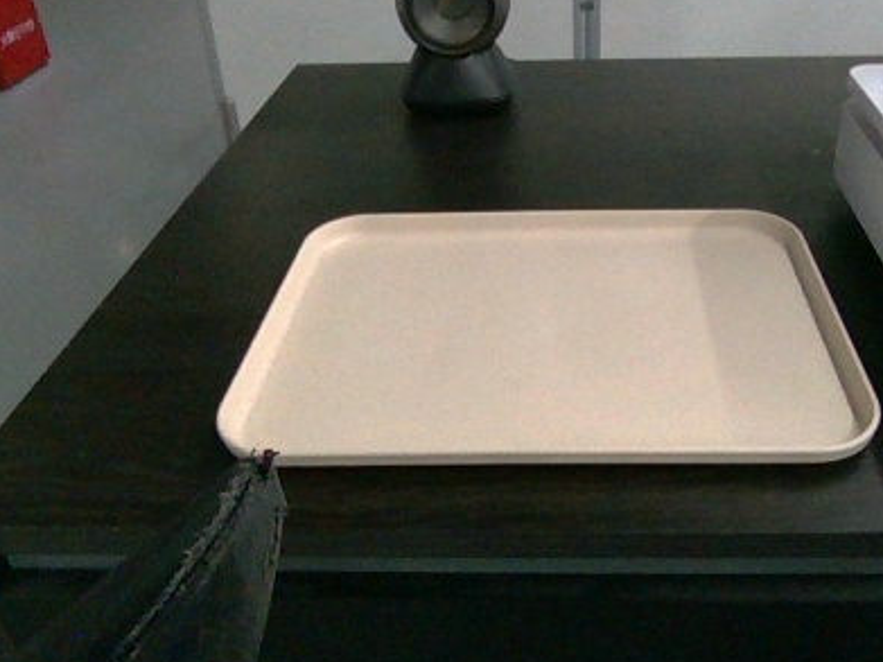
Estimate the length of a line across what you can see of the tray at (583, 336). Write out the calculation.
True size ≈ 29.9 cm
Opposite edges: (253, 339), (845, 335)
Size in pixels = √((845 − 253)² + (339 − 335)²) = 592 px
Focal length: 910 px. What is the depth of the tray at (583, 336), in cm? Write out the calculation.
Depth = focal length × true size / size in pixels = 910 × 29.9 / 592 = 46.0 cm
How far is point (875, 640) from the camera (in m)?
0.38
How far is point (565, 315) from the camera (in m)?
0.50
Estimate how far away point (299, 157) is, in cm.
68.7
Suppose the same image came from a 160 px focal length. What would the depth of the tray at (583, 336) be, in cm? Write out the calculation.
Depth = focal length × true size / size in pixels = 160 × 29.9 / 592 = 8.1 cm
